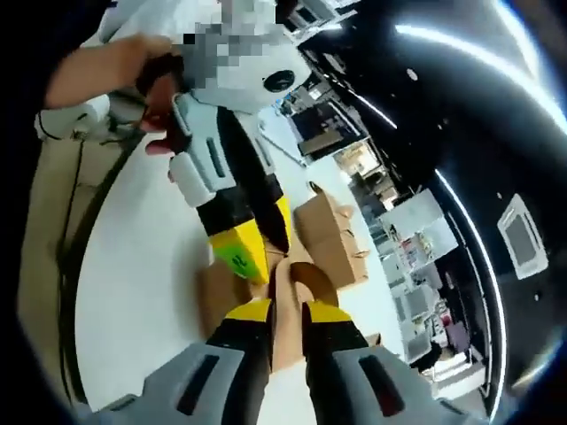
pixel <260, 141> depth value - 15.5 cm.
lens-to-pixel <246, 126> distance - 14.1 cm.
depth reading for pixel <266, 320> - 8.5 cm.
pixel <239, 323> camera distance - 8.0 cm.
pixel <296, 346> distance from viewpoint - 11.4 cm.
